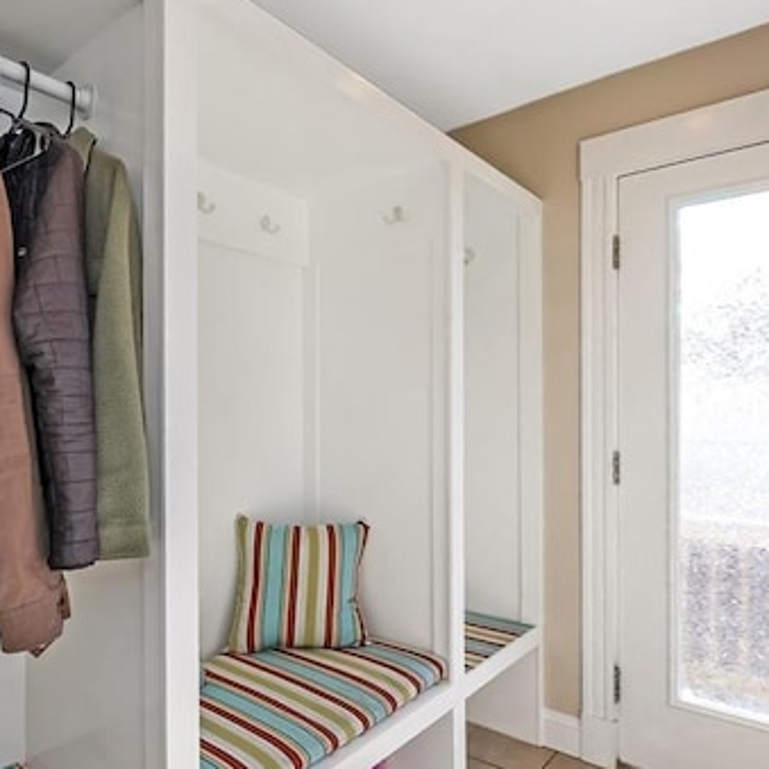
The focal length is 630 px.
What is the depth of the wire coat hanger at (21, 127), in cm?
115.2
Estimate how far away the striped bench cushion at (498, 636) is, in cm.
225.2
